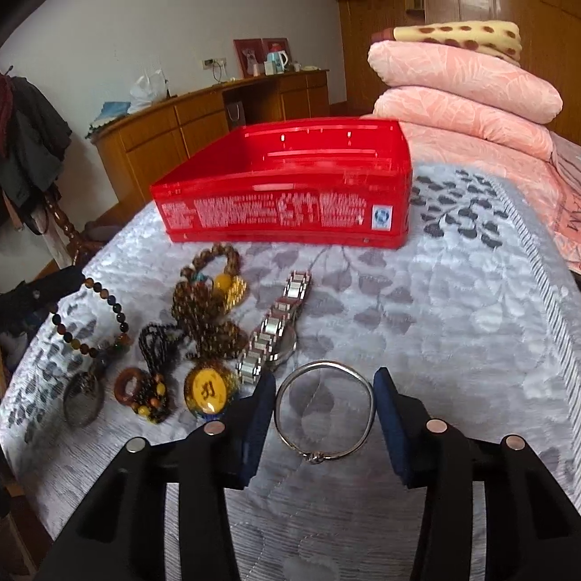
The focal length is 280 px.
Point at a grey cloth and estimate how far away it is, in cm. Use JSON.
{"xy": [477, 319], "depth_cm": 16.5}
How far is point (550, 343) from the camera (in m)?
0.144
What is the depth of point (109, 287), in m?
0.222
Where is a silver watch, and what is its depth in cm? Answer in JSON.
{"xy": [273, 342], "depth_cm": 15.5}
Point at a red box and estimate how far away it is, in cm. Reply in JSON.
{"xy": [333, 180], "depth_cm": 18.2}
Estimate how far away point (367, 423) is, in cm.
12.9
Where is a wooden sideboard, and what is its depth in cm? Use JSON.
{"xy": [151, 142], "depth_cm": 109.6}
